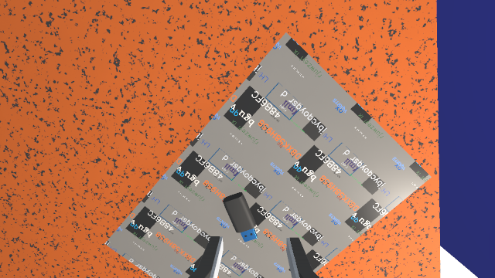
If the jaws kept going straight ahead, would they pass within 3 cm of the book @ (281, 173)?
no
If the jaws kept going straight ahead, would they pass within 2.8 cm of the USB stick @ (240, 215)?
yes
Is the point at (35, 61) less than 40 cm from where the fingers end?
yes
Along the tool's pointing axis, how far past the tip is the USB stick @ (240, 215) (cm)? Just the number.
3.0
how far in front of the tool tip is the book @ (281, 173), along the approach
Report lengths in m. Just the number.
0.038
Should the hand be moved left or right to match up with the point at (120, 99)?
left
